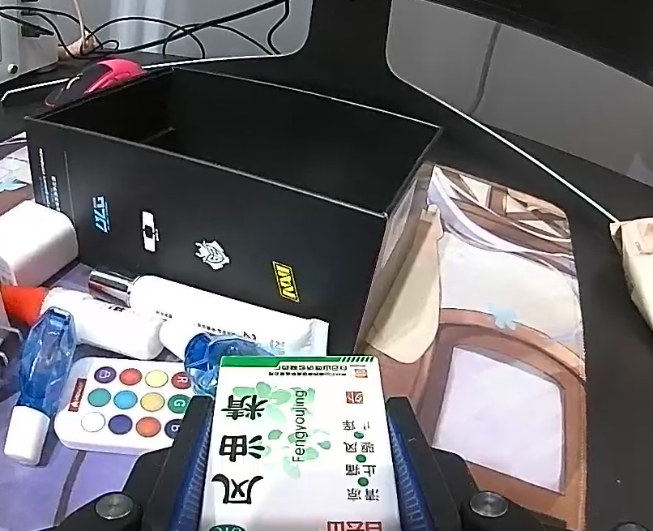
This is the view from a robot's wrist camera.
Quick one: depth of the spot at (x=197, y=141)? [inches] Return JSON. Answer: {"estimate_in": 12.0}
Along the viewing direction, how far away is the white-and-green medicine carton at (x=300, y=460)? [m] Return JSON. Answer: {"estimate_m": 0.098}
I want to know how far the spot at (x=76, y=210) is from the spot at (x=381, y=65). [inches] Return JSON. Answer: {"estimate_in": 16.0}
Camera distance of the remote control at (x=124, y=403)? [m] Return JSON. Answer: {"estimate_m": 0.158}
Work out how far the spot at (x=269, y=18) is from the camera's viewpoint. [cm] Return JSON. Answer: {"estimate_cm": 56.3}
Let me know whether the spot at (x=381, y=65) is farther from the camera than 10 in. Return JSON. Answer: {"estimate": true}
